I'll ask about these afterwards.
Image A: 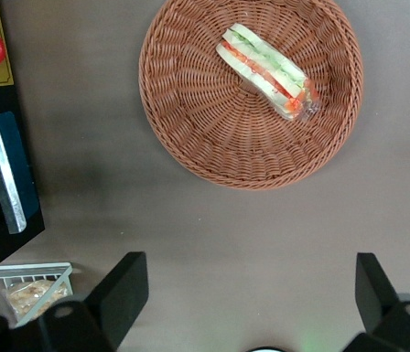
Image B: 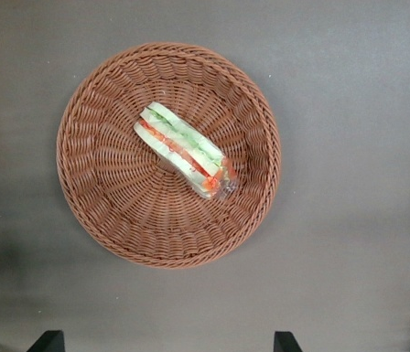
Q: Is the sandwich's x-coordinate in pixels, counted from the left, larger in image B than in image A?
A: no
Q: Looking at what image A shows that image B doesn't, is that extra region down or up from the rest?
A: down
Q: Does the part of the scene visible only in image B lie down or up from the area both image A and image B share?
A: up
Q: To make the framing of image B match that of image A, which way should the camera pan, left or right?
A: left
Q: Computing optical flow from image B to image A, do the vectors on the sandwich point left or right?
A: right
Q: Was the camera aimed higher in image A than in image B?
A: no
